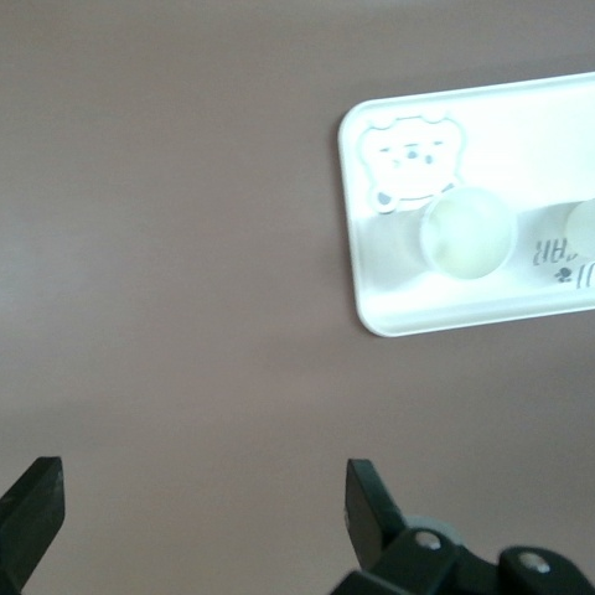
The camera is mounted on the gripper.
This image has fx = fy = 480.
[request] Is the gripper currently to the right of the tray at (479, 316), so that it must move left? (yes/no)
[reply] No
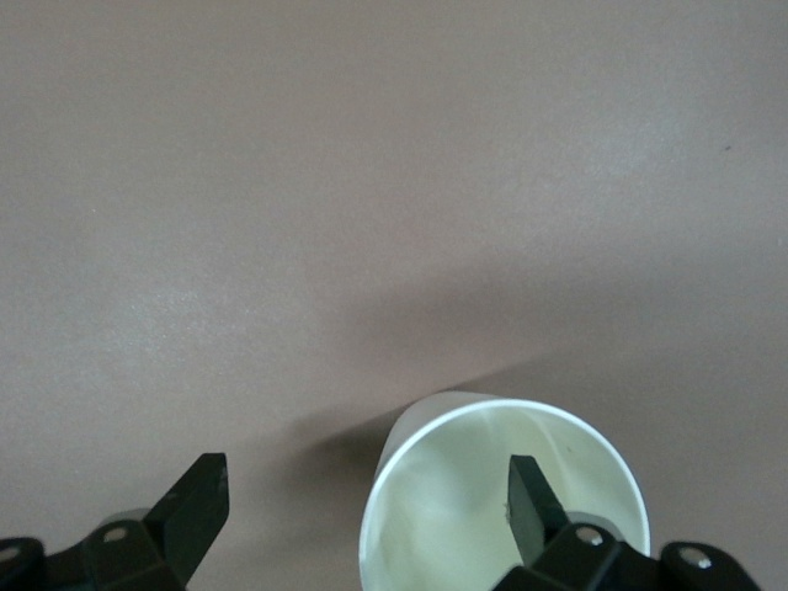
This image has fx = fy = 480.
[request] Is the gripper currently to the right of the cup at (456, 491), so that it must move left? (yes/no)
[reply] No
